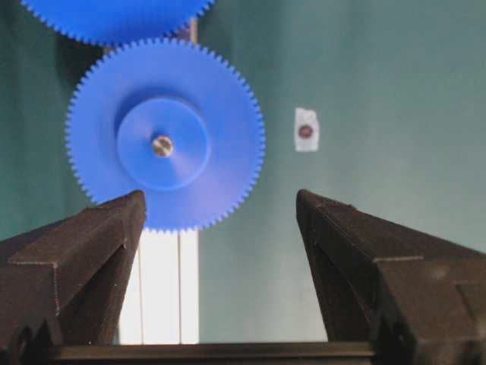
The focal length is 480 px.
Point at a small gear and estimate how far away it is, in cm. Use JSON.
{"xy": [164, 123], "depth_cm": 29.5}
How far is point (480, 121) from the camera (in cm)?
37.8
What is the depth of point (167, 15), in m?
0.31
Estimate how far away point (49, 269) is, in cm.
9.7
